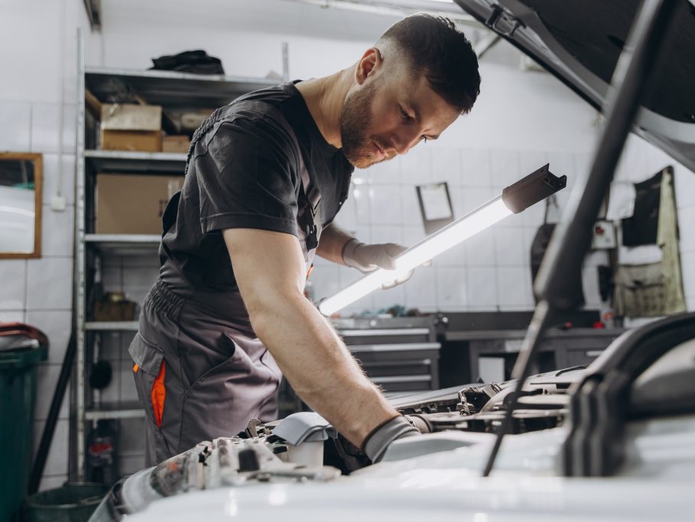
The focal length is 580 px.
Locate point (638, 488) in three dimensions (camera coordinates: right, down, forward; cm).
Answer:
(18, 14, 36)

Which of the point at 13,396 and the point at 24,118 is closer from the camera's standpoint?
the point at 13,396

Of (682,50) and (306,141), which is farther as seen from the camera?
(306,141)

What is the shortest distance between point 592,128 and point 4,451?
4.54 meters

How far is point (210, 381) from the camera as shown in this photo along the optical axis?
140 cm

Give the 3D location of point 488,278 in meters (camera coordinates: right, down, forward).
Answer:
(1.04, 0.13, 4.29)

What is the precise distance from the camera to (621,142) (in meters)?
0.42

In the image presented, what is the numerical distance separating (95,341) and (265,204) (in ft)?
9.09

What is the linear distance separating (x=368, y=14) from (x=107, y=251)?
2.49m

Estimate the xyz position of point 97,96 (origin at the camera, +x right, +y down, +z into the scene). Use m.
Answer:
(-1.50, -0.99, 3.47)

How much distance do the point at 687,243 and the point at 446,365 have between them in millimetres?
1856

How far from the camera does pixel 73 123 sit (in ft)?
11.3

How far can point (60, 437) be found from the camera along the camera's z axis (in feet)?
10.7

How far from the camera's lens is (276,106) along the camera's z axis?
1.30 metres

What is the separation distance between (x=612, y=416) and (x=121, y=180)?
316 centimetres

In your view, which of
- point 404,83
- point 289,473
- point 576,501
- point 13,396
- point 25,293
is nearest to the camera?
point 576,501

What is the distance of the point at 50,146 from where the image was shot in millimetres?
3394

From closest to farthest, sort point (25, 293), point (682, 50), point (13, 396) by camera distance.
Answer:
1. point (682, 50)
2. point (13, 396)
3. point (25, 293)

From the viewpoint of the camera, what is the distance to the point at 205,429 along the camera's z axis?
137cm

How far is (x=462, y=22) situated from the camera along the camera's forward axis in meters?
4.13

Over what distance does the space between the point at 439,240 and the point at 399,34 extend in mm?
463

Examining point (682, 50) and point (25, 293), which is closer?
point (682, 50)

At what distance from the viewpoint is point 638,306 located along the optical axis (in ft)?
13.3
